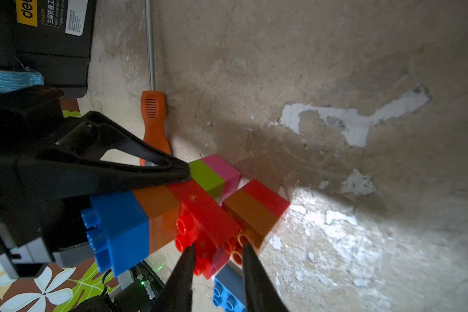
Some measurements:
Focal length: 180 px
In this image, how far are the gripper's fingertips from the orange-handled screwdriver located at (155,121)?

That's about 5.4 inches.

